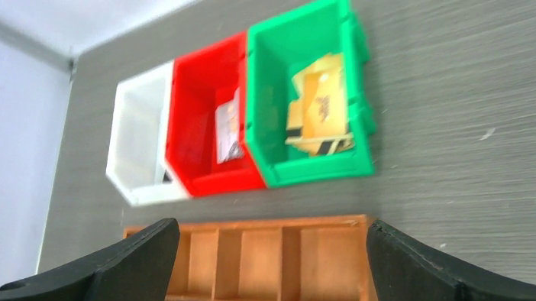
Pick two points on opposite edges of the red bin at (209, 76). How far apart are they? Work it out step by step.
Physical size ≈ 18.3 cm
Edges: (200, 50), (218, 193)
Size in the image = sqrt((218 - 200)^2 + (193 - 50)^2) = 144 px
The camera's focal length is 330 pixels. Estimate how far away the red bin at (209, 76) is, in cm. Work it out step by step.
Depth = focal length * physical size / size in the image = 330 * 18.3 / 144 = 41.9 cm
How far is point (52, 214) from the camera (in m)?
0.665
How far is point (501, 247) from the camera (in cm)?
28.1
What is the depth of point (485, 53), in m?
0.320
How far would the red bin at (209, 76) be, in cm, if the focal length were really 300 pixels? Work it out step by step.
Depth = focal length * physical size / size in the image = 300 * 18.3 / 144 = 38.1 cm
